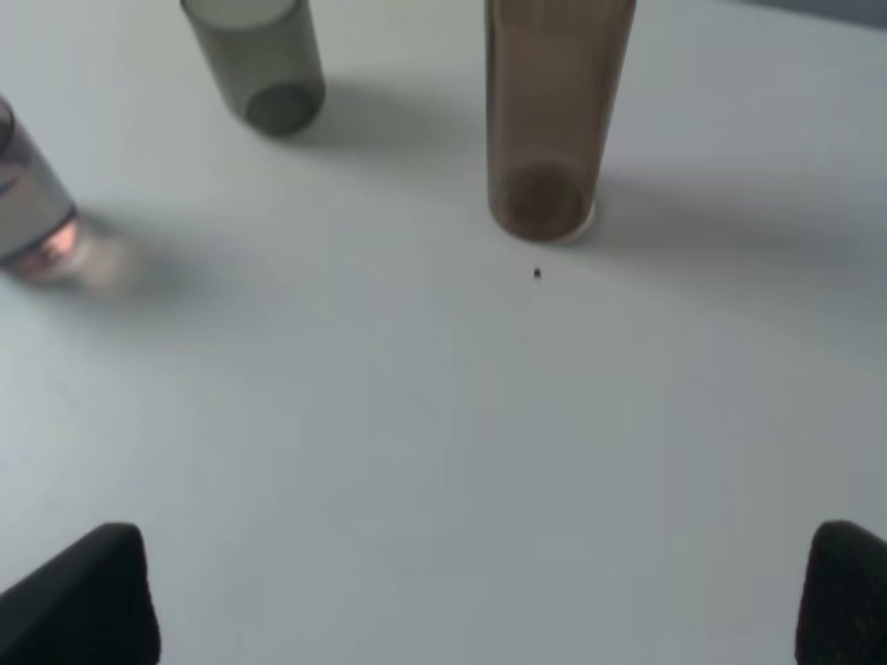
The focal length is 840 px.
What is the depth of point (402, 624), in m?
0.398
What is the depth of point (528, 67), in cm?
36.9
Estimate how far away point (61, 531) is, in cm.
41.7
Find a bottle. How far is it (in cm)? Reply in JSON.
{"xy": [556, 51], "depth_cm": 35.6}
